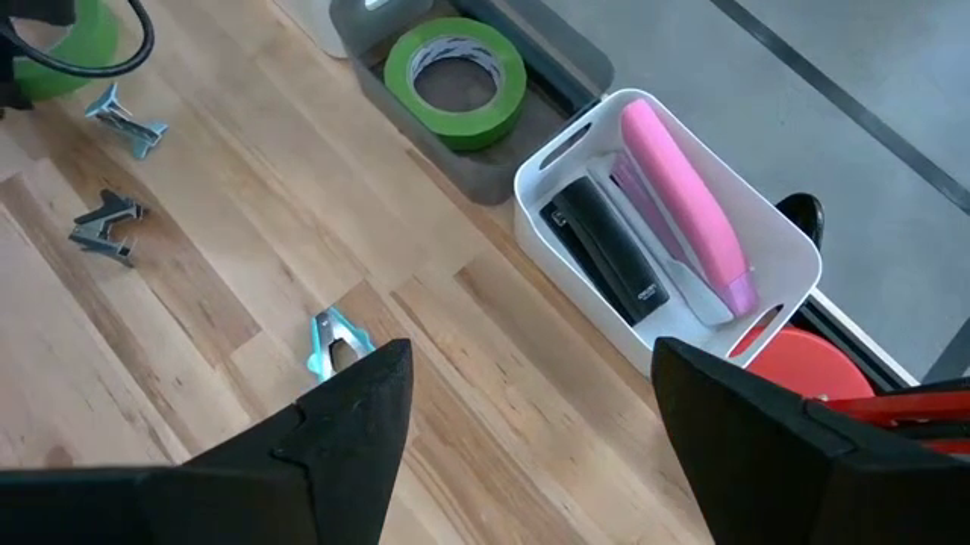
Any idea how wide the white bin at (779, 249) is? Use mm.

About 201 mm.

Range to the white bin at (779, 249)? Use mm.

It's roughly 354 mm from the lens.

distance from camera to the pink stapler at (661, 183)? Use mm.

Close to 356 mm.

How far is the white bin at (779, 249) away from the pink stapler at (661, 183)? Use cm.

My estimate is 10 cm.

